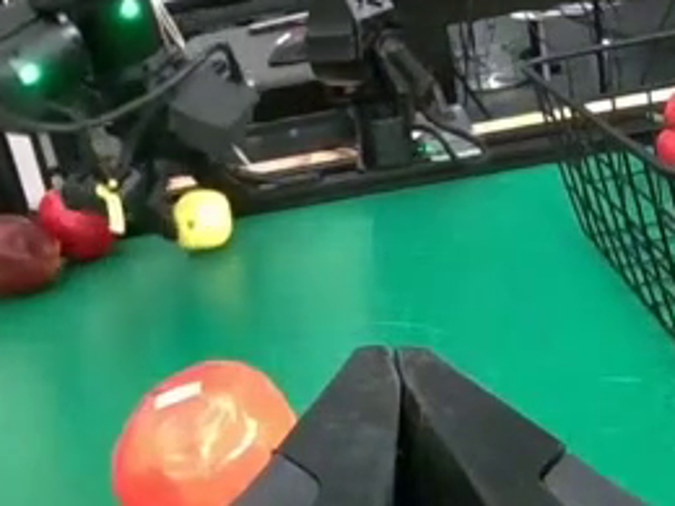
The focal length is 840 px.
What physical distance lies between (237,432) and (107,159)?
1.076ft

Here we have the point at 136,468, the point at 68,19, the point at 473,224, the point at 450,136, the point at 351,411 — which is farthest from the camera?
the point at 450,136

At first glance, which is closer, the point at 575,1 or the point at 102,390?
the point at 102,390

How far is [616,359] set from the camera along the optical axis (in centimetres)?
44.1

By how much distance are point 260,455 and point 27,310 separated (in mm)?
396

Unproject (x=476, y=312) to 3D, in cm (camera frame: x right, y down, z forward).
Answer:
(8.4, 3.6, 51.6)

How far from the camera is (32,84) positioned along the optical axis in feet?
1.724

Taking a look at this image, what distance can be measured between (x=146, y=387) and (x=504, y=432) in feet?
1.469

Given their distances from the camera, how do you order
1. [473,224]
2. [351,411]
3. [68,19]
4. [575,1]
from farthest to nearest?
1. [575,1]
2. [473,224]
3. [68,19]
4. [351,411]

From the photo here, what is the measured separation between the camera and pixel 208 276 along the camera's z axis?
25.69 inches

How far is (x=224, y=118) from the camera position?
0.593m

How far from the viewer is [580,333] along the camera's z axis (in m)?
0.471

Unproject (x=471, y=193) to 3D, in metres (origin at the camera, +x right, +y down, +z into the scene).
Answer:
(0.113, -0.051, 0.722)

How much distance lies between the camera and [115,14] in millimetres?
550

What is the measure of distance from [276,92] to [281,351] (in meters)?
0.655

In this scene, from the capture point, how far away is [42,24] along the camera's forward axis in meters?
0.528

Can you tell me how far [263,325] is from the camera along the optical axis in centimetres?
55.6

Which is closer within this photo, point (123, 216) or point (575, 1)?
point (123, 216)

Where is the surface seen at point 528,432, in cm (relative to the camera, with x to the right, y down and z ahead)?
(1.8, 1.7, 8.0)

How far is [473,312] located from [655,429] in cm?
15.5

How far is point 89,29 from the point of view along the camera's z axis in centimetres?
54.8

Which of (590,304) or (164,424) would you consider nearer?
(164,424)
